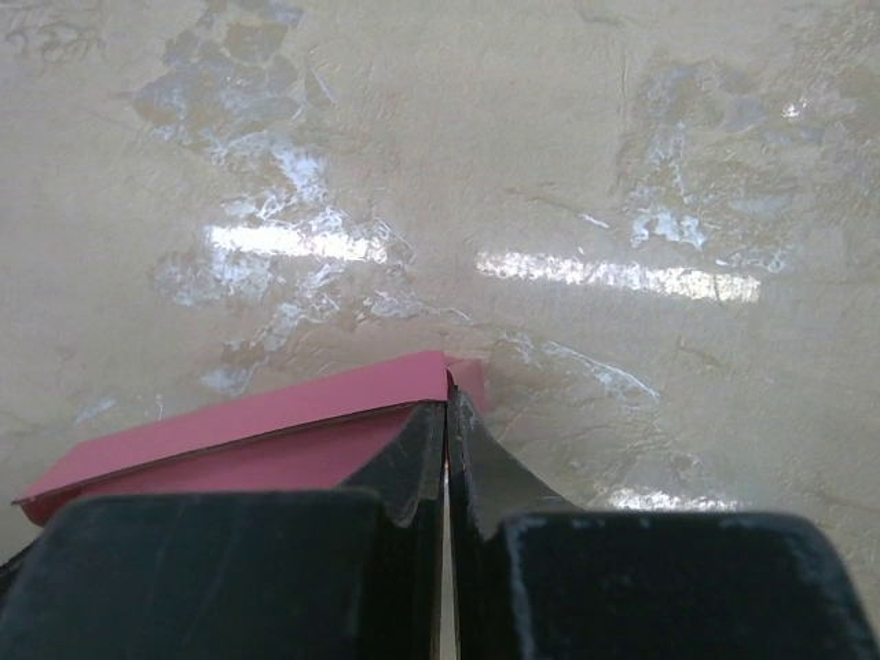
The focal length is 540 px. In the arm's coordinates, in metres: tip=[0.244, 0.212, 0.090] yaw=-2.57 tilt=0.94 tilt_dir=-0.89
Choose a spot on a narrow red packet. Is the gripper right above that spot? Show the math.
Narrow red packet: pixel (297, 436)
Spot straight below the gripper: (478, 390)
Gap right in the image ≈ -0.045 m
Gap up in the image ≈ -0.010 m
Image right, in the arm's axes = (cos(yaw), sin(yaw)) = (cos(-2.57), sin(-2.57)) = (-0.841, -0.541)
Image up, in the arm's axes = (-sin(yaw), cos(yaw)) = (0.541, -0.841)
Move = gap right × image right + gap up × image up = -0.045 × (-0.841, -0.541) + (-0.010) × (0.541, -0.841) = (0.032, 0.033) m
Target = tip + move = (0.244, 0.212) + (0.032, 0.033) = (0.276, 0.245) m
Distance to move = √(0.032² + 0.033²) = 0.046 m
Lined up (within 0.02 m)? 0.046 ≥ 0.02, so no
